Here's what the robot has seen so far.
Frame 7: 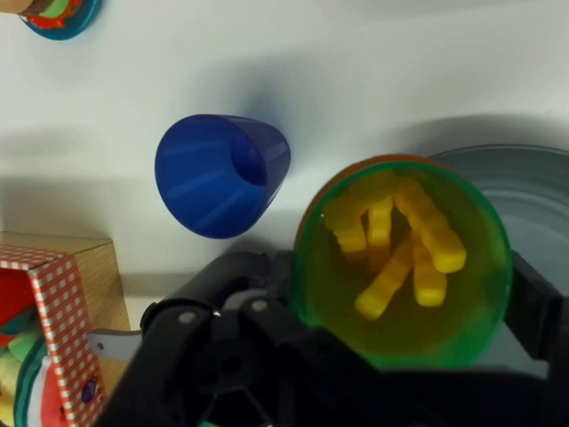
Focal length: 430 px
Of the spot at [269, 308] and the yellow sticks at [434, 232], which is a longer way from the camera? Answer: The yellow sticks at [434, 232].
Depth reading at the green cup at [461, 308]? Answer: 0.167 metres.
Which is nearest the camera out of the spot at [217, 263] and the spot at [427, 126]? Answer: The spot at [427, 126].
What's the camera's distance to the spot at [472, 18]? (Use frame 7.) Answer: 0.263 metres.
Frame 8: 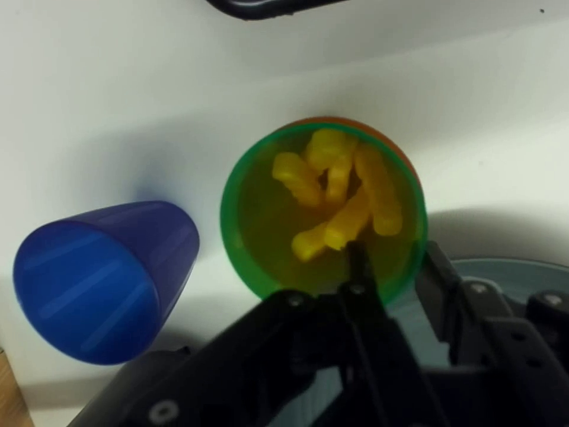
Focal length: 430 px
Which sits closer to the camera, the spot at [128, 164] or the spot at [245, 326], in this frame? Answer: The spot at [245, 326].
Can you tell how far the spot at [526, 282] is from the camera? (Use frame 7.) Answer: 0.135 metres.
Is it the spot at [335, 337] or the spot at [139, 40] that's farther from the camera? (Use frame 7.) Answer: The spot at [139, 40].
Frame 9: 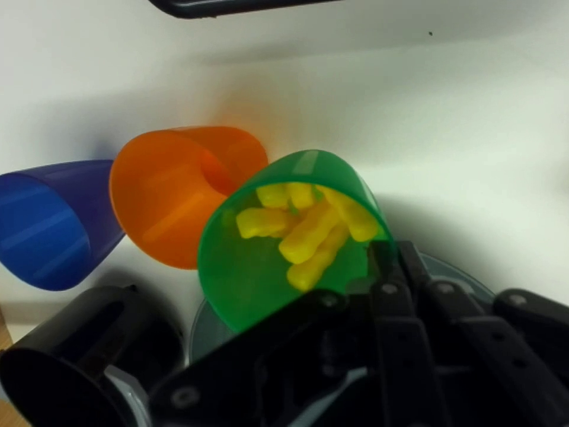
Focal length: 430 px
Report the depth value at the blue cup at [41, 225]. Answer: 0.321 metres.
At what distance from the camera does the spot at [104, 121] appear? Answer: 0.323 metres.
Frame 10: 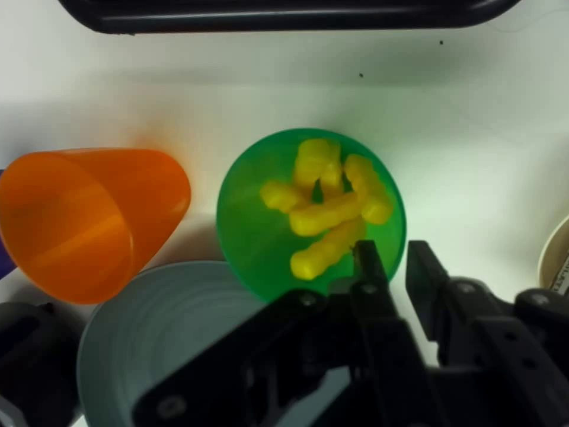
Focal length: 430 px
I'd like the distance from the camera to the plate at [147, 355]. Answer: 0.331 metres.
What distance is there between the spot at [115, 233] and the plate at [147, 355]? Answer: 0.107 metres.
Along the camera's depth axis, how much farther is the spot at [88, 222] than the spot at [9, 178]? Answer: 0.051 metres.
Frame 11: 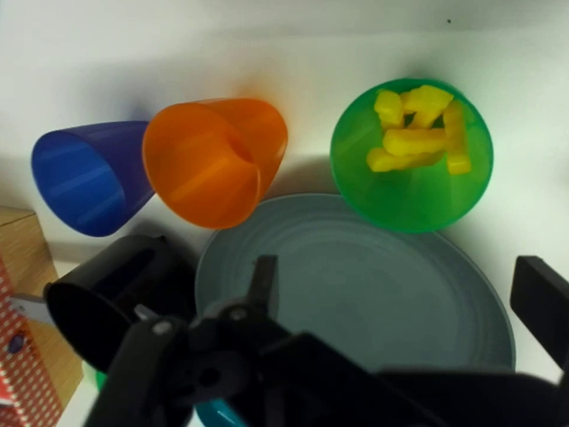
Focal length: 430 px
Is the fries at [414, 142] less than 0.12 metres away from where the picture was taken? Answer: Nope.
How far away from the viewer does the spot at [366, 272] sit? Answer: 0.347 metres.
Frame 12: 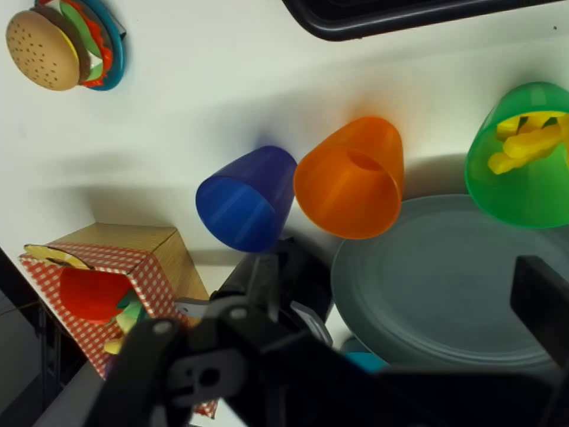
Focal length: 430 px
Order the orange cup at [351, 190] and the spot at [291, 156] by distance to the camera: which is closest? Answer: The orange cup at [351, 190].
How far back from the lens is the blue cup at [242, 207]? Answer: 0.422 metres.
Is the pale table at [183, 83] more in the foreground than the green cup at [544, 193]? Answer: Nope.
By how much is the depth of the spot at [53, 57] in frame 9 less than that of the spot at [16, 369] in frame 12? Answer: 2.118 metres.
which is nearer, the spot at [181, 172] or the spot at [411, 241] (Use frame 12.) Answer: The spot at [411, 241].
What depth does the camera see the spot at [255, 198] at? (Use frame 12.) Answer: 0.434 metres.
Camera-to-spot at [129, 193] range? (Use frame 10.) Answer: 0.216 metres.
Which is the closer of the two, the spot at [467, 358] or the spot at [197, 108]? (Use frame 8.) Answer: The spot at [467, 358].
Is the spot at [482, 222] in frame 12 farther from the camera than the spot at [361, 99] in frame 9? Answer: Yep.
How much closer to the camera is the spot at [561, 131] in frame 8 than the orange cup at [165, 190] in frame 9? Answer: 0.055 metres.
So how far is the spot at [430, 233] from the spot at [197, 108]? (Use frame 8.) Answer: 0.157 metres.
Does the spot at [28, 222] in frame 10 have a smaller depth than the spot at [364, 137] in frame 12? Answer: Yep.
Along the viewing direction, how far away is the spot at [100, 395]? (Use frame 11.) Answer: 0.090 metres.
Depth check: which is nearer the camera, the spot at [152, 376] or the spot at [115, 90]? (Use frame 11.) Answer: The spot at [152, 376].
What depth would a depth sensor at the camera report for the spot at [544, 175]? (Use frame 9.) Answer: 0.254 metres.
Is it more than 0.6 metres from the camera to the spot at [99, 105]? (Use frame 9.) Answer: Nope.
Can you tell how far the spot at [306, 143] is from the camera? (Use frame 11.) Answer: 0.318 metres.
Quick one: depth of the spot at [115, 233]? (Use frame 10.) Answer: 0.279 metres.
